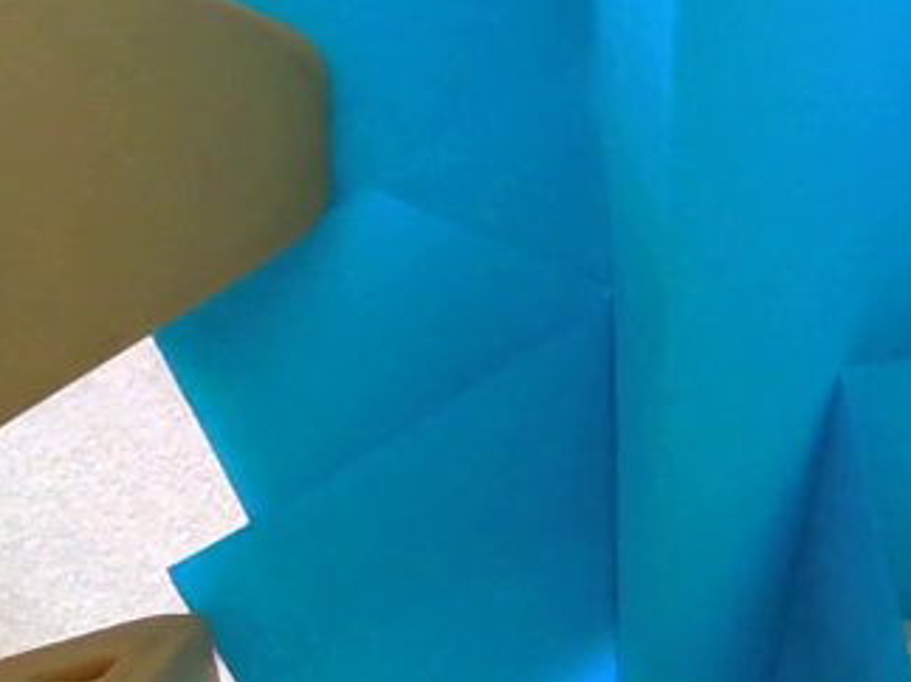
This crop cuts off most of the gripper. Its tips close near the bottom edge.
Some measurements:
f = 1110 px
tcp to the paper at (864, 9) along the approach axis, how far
It's 0.01 m.
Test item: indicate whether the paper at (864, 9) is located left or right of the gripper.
Right, I think.
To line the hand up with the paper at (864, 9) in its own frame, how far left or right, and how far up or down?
It's 0.02 m to the right and 0.05 m up.
